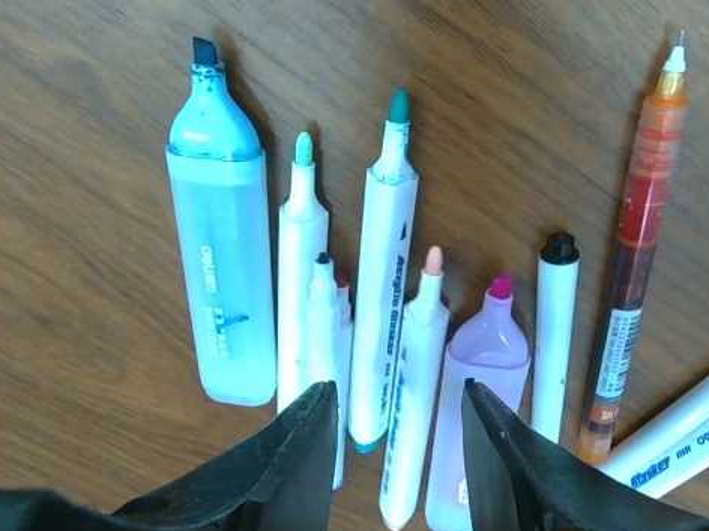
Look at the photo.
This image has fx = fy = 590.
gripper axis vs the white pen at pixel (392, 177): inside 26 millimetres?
no
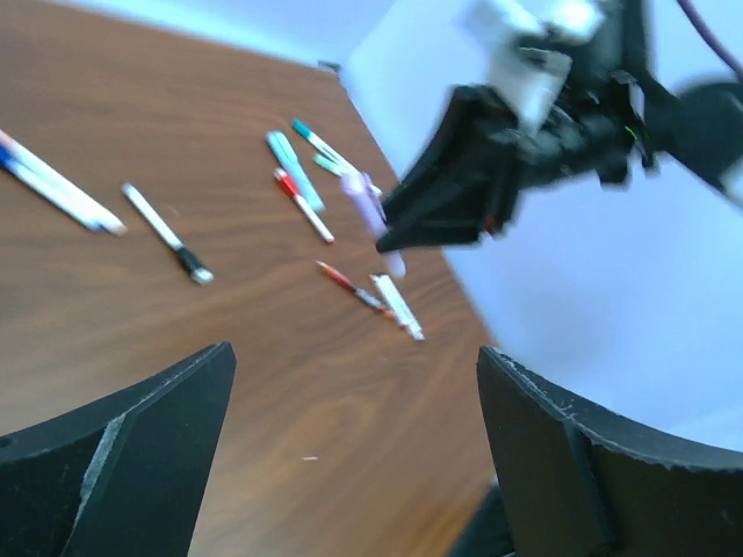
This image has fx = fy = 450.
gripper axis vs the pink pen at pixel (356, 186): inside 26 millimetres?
no
